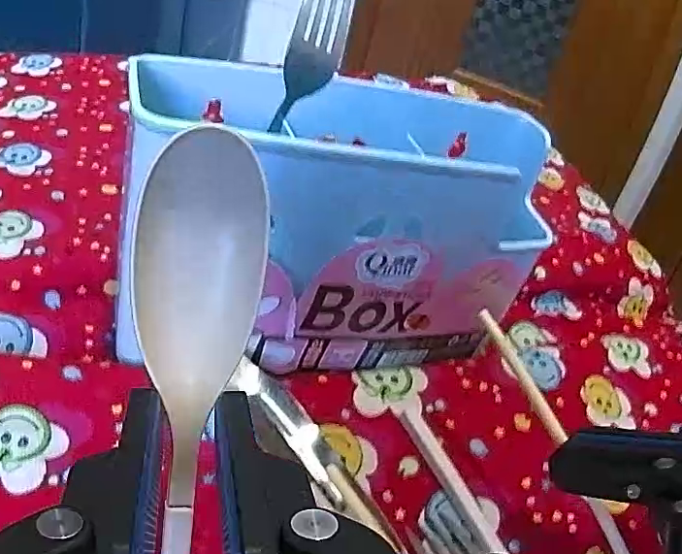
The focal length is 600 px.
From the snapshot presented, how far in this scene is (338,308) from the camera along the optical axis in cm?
23.9

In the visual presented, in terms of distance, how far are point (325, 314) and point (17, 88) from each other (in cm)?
31.5

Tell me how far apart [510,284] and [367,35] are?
1.366m

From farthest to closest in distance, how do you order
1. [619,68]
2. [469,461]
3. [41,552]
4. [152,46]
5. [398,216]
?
[619,68] → [152,46] → [469,461] → [398,216] → [41,552]

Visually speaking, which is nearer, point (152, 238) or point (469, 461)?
point (152, 238)

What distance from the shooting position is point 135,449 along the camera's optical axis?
9.4cm

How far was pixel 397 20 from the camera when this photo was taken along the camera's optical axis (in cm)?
145.0

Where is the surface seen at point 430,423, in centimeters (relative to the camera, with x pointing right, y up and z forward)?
(4.1, -6.4, 25.8)

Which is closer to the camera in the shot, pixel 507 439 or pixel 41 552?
pixel 41 552

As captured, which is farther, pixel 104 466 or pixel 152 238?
pixel 152 238

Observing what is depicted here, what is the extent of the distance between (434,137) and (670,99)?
4.700ft

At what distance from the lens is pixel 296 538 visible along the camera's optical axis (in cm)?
7.8

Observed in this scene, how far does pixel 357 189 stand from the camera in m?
0.205

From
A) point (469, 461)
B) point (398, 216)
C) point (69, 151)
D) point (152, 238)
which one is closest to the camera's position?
point (152, 238)

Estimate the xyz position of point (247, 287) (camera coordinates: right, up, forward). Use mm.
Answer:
(-21, -2, 134)

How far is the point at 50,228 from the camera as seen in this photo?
0.918ft

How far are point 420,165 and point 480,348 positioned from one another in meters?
0.136

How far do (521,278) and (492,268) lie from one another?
2.7cm

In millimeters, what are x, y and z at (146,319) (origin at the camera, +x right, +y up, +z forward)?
(-42, -10, 125)

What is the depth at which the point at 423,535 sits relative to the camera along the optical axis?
21.5cm

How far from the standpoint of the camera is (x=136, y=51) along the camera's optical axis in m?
1.059

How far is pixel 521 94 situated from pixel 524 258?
1.386 m

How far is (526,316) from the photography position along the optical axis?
14.42 inches
